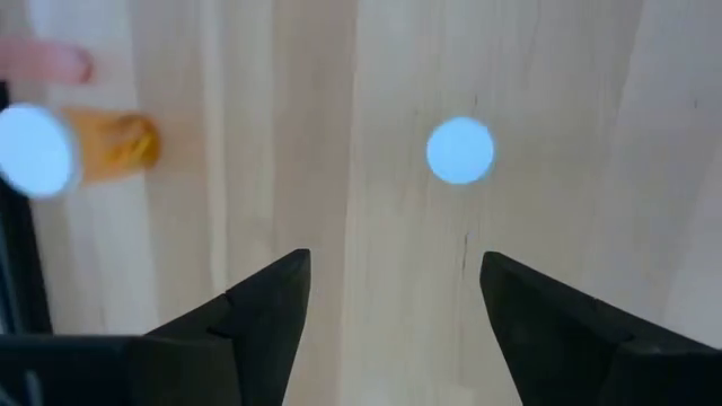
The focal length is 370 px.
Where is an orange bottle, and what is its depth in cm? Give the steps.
Pixel: (113, 147)
Endpoints: (80, 108), (80, 185)
Size in pixels = 185 - 108 = 77 px
Real size: about 4.2 cm
Distance from the camera = focal length * real size / size in pixels = 370 * 4.2 / 77 = 20.2 cm
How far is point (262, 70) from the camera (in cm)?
21.4
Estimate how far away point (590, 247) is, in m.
0.204
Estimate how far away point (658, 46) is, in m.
0.176
